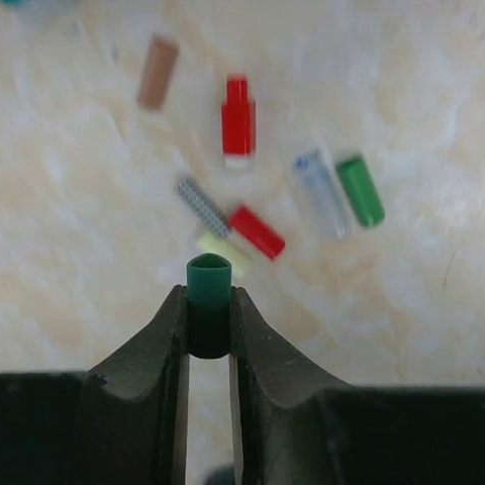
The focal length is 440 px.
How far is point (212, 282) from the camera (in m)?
0.125
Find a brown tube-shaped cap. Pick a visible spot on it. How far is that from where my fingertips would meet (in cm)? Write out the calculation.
Where the fingertips would meet: at (211, 299), depth ≈ 14.9 cm
Brown tube-shaped cap: at (164, 47), depth ≈ 19.0 cm
Forward = object depth − fingertip depth = 19.0 − 14.9 = 4.1 cm
Right of the fingertips ≈ -2.0 cm
Down from the fingertips ≈ -10.4 cm
Total distance = √(forward² + right² + down²) = √(4.1² + (-2.0)² + (-10.4)²) = 11.4 cm
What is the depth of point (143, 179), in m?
0.234
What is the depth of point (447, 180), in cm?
18.2
